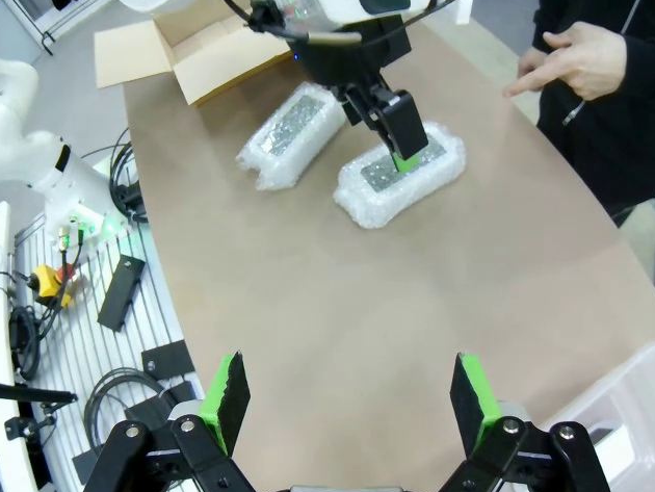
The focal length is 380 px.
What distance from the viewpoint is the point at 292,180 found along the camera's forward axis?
19.97 inches

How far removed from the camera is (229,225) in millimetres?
512

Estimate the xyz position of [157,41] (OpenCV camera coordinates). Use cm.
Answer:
(-30.5, -36.9, 56.2)

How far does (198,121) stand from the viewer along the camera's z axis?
598 millimetres

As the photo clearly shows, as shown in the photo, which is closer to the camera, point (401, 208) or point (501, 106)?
point (401, 208)

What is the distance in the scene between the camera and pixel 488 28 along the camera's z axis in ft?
5.26

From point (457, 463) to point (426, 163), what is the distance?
35.6cm

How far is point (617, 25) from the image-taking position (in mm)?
322

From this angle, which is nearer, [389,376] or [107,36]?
[389,376]

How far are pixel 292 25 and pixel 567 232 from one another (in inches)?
16.48

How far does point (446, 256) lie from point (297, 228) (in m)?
0.19

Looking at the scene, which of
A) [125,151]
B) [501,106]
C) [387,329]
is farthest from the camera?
[125,151]

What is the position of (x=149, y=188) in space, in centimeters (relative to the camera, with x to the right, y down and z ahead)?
(-28.9, -9.4, 56.3)

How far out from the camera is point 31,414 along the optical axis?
0.57 metres

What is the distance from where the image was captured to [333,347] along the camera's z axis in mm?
433

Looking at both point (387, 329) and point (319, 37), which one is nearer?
point (319, 37)

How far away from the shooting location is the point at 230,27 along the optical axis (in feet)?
2.25

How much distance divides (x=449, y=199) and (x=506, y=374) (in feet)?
0.76

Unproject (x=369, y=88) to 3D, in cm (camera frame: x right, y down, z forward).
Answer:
(3.4, -12.8, 29.0)

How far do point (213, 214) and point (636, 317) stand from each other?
0.61 m

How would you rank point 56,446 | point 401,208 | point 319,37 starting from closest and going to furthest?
point 319,37 < point 401,208 < point 56,446

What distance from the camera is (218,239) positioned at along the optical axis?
0.51 m

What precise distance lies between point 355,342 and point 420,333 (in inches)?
3.04
